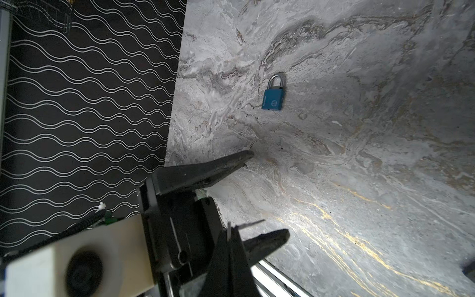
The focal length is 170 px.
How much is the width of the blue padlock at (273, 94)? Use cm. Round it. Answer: Just about 3 cm.
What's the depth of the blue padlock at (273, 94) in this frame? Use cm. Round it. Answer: Close to 30 cm.
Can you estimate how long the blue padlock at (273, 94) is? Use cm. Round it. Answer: I'd put the blue padlock at (273, 94) at 7 cm.
